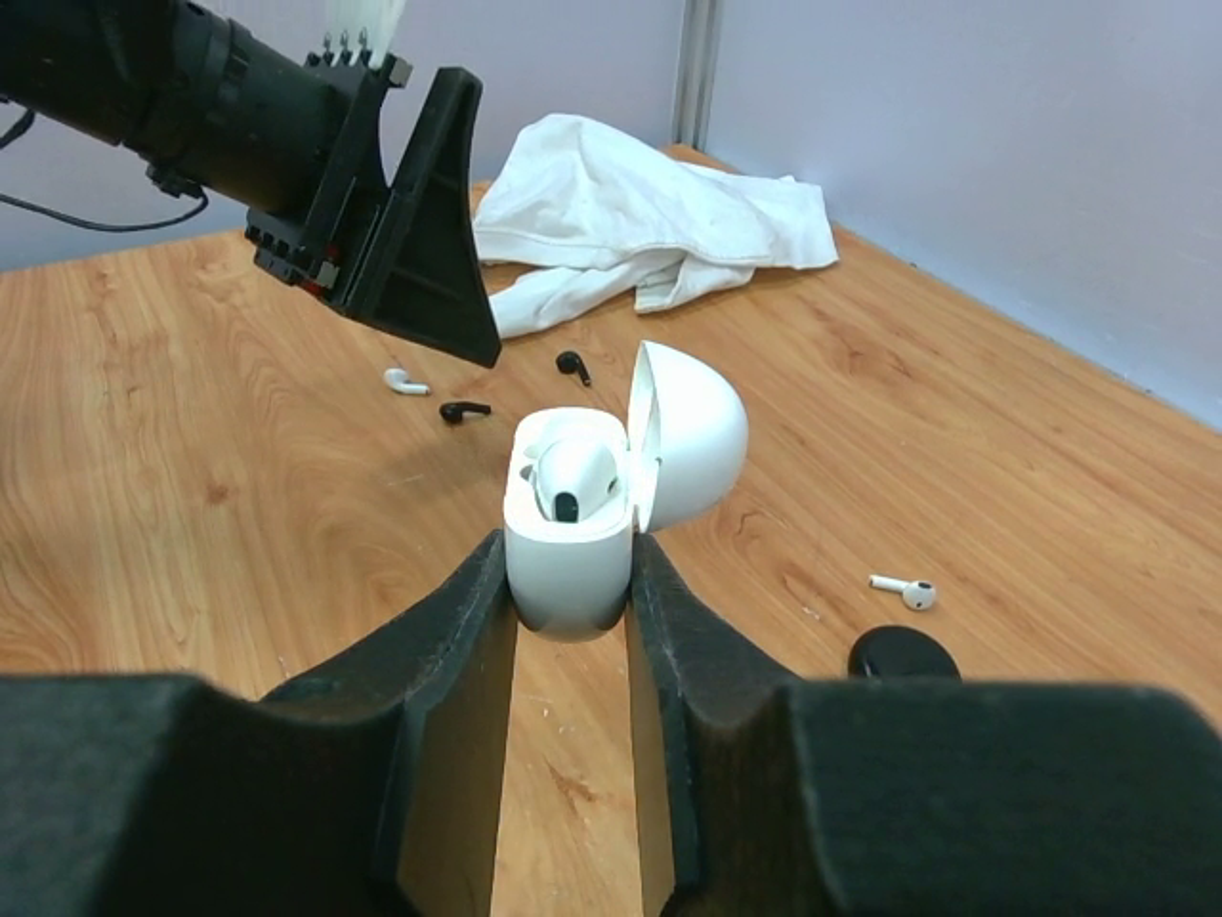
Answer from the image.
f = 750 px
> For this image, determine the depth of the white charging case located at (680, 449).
It's about 10.9cm away.
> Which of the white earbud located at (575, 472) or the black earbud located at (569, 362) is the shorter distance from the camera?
That's the white earbud.
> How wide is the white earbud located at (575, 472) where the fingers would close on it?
1.3cm, roughly.
